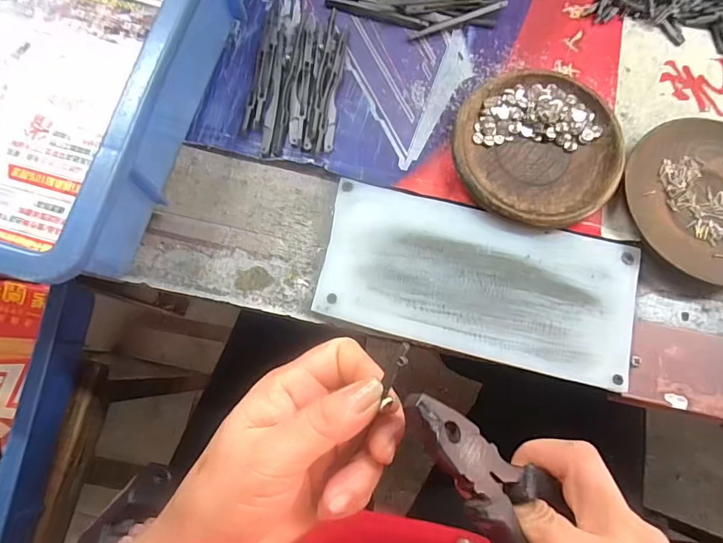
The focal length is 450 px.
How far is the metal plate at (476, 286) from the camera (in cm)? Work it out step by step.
Edge pixels: (325, 251), (633, 326)
Actual size ≈ 20.3 cm
Size in pixels = √((633 - 325)² + (326 - 251)²) = 317 px
Depth = focal length · actual size / size in pixels = 450 · 20.3 / 317 = 28.8 cm
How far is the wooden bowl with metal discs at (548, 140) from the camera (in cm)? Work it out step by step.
Edge pixels: (452, 149), (625, 150)
Actual size ≈ 11.8 cm
Size in pixels = √((625 - 452)² + (150 - 149)²) = 173 px
Depth = focal length · actual size / size in pixels = 450 · 11.8 / 173 = 30.7 cm
